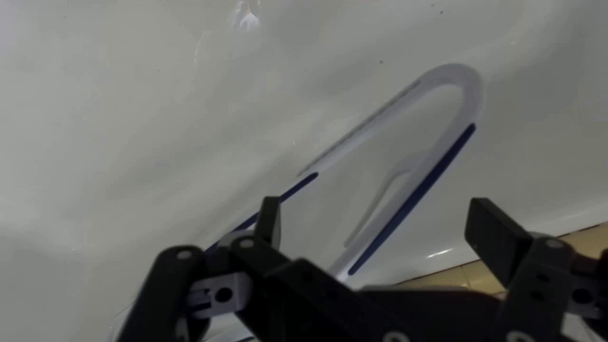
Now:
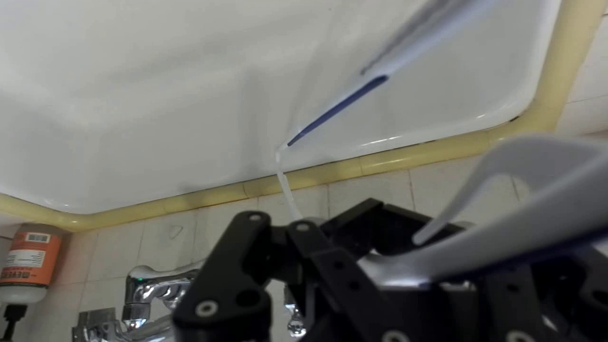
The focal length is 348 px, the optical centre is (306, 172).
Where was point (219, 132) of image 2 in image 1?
hidden
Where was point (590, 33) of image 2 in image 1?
out of view
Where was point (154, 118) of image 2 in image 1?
[163, 237]
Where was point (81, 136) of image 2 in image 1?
[73, 267]
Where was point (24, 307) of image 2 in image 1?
out of view
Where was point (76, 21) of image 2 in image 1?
[63, 117]
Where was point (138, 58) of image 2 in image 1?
[141, 159]
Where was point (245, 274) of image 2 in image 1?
on the gripper
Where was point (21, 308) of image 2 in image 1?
out of view
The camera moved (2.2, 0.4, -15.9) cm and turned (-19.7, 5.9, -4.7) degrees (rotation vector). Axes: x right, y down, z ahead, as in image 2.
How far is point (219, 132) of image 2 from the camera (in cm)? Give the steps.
In image 1: hidden, so can't triangulate
Depth ≈ 53.6 cm
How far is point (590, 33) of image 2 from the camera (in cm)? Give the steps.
In image 1: out of view, so can't triangulate
Depth ≈ 25.9 cm
